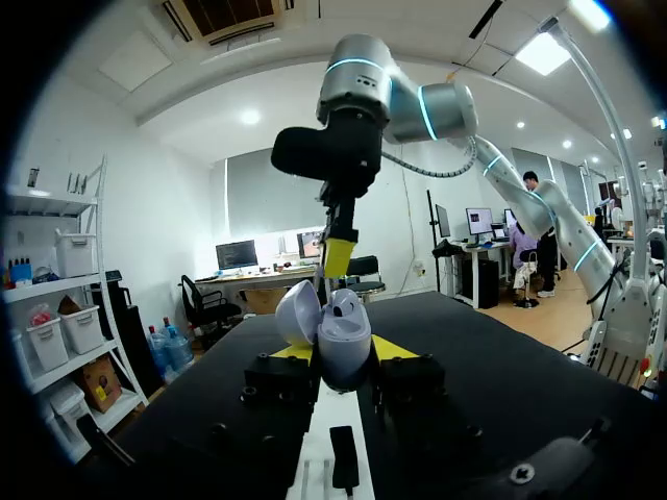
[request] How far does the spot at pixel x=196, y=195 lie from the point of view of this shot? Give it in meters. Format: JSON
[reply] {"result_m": 2.46}
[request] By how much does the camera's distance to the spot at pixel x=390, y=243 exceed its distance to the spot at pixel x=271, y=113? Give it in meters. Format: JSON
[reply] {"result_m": 0.82}
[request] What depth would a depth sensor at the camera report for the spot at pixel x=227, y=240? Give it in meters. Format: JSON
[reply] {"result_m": 2.80}
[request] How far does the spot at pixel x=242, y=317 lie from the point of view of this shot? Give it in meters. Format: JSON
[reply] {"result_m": 2.28}
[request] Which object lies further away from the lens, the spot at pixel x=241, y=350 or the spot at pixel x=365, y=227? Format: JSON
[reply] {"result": "spot at pixel x=365, y=227"}
